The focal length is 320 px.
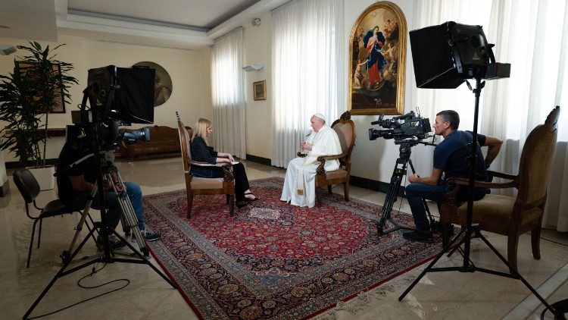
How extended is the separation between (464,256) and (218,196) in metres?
3.27

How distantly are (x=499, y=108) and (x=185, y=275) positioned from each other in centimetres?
327

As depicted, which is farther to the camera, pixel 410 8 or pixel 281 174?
pixel 281 174

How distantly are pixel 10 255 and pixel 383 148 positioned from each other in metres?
4.20

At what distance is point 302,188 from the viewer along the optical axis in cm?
395

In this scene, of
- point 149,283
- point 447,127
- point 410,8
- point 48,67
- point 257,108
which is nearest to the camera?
point 149,283

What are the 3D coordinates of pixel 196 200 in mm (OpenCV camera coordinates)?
(-1170, 542, 4348)

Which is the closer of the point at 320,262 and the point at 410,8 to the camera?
the point at 320,262

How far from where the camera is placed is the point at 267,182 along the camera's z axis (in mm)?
5348

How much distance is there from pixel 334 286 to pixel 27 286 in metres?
2.09

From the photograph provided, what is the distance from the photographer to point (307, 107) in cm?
562

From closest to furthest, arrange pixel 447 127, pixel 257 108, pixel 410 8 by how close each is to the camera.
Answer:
pixel 447 127 → pixel 410 8 → pixel 257 108

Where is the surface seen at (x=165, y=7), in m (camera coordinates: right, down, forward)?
(-2.42, -3.12, 6.64)

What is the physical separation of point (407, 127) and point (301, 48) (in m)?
3.30

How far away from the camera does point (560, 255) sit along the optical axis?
8.38 feet

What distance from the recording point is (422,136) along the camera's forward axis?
2.81 m

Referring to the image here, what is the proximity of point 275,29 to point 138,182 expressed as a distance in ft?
12.3

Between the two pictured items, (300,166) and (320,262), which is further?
(300,166)

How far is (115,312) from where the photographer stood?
191 cm

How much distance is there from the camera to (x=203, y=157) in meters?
3.77

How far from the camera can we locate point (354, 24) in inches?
183

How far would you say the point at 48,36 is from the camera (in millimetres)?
6547

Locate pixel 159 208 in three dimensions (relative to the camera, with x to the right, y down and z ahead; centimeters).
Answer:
(-153, 59, 400)
